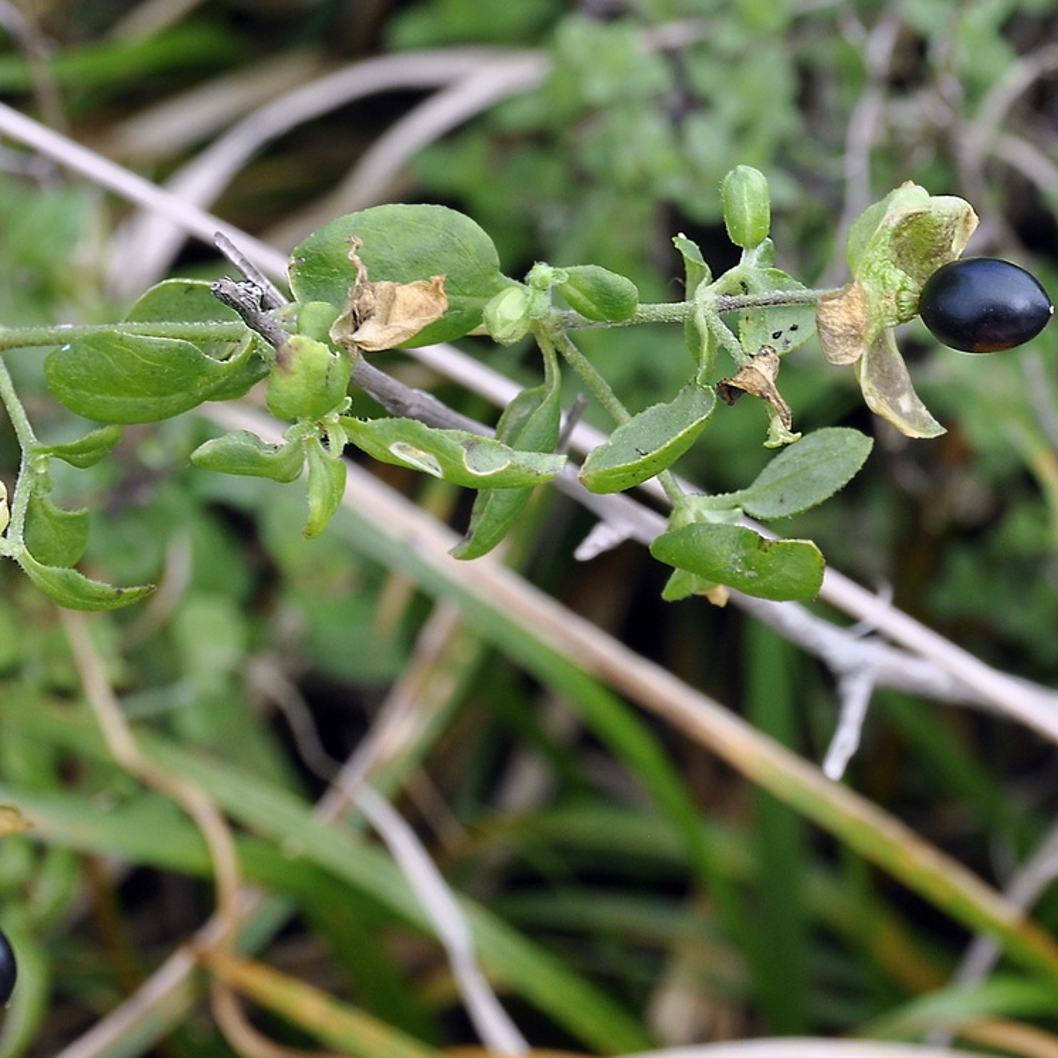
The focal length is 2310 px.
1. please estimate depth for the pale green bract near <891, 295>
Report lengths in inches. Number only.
5.7
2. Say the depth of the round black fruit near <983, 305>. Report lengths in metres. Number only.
0.143
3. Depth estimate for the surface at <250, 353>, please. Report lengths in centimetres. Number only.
14.7
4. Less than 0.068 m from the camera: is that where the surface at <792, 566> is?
No
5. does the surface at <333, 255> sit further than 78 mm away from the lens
Yes
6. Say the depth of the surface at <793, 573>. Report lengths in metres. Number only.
0.149
